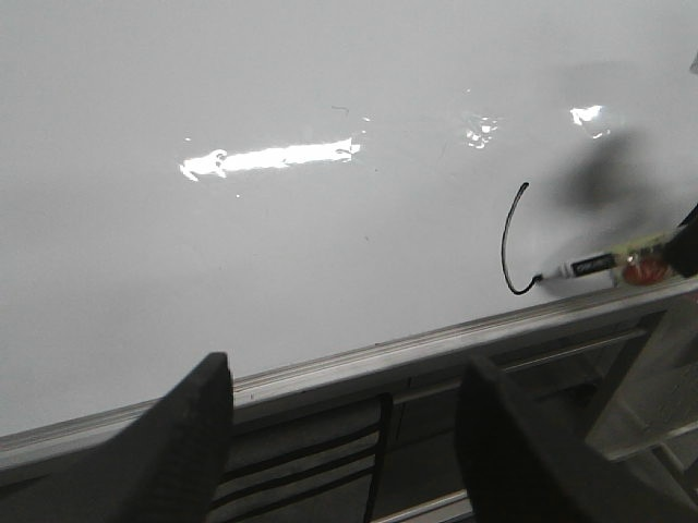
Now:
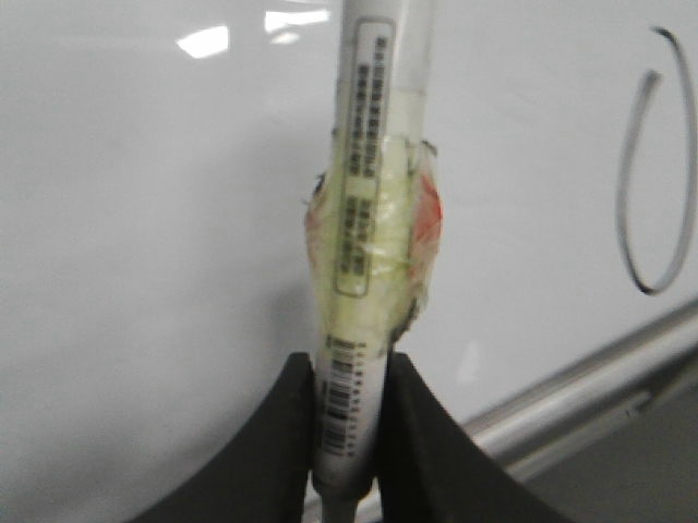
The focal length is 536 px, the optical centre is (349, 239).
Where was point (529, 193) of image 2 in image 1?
[453, 220]
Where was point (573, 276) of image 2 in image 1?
[473, 271]
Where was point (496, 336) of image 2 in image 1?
[429, 292]
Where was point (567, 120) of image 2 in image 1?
[475, 189]
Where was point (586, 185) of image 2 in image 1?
[483, 224]
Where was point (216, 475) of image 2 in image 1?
on the gripper
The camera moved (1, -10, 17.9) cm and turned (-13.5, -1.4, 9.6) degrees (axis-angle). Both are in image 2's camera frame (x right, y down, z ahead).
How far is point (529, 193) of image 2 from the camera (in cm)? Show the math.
Same point in image 1: (453, 220)
Lens distortion: small
Without the rotation = (453, 220) rotated by (13.5, 1.4, -9.6) degrees = (455, 71)
Parallax in y = 71 − 193 = -122 px
Pixels from centre = 71 − 239 = -168 px
Depth = (focal length × move down − pixels from centre × move ahead) ÷ parallax = (536 × (-10) − (-168) × 17.9) ÷ (-122) = (-5360 − (-3007.2)) ÷ (-122) = -2352.8 ÷ (-122) = 19.3 cm
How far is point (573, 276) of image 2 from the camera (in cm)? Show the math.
Same point in image 1: (473, 271)
Lens distortion: small
Without the rotation = (473, 271) rotated by (13.5, 1.4, -9.6) degrees = (482, 121)
Parallax in y = 121 − 276 = -155 px
Pixels from centre = 121 − 239 = -118 px
Depth = (focal length × move down − pixels from centre × move ahead) ÷ parallax = (536 × (-10) − (-118) × 17.9) ÷ (-155) = (-5360 − (-2112.2)) ÷ (-155) = -3247.8 ÷ (-155) = 21.0 cm
